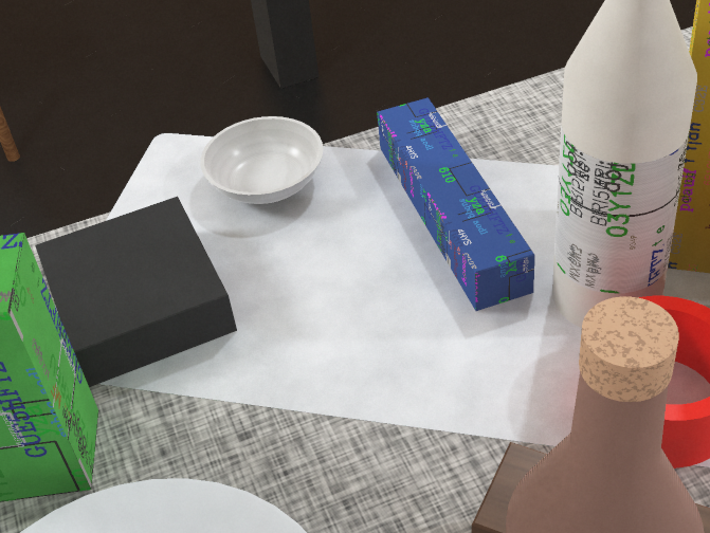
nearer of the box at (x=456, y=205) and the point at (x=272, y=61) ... The box at (x=456, y=205)
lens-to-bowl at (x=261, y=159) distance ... 0.891 meters
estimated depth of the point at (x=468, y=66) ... 2.560 meters
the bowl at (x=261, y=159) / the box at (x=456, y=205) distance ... 0.193 meters
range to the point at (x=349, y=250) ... 0.812 meters
